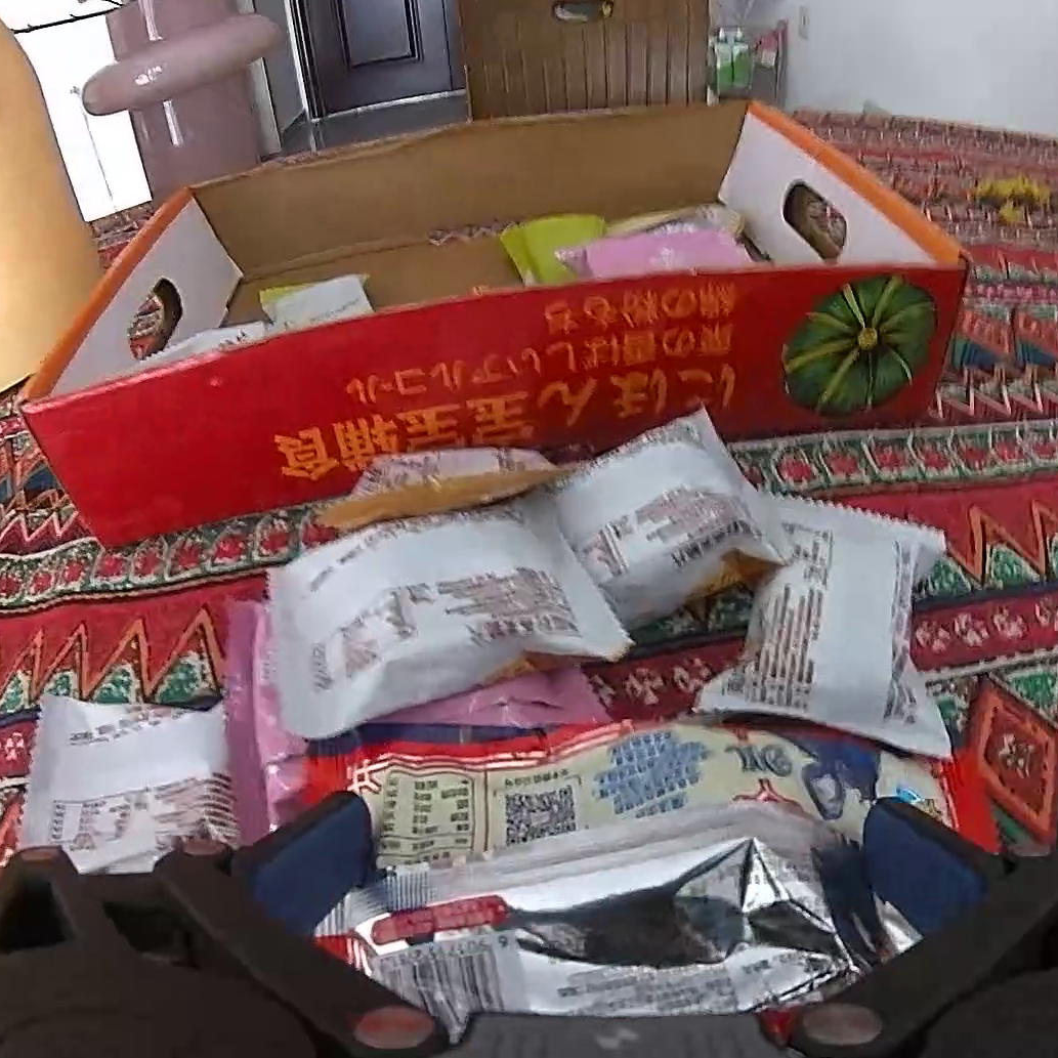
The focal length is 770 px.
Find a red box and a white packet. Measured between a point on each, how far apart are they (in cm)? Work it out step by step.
Red box: pixel (814, 338), depth: about 23.4 cm
White packet: pixel (411, 611), depth: about 16.8 cm
Offset in the image plane: about 14.3 cm
Depth offset = 23.4 - 16.8 = 6.6 cm
Total distance = sqrt(offset in the image plane^2 + depth offset^2) = sqrt(14.3^2 + 6.6^2) = 15.7 cm
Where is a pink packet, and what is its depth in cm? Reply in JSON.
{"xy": [268, 759], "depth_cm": 16.4}
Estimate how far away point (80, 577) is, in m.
0.232
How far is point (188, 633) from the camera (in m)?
0.215
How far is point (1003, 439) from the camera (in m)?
0.267
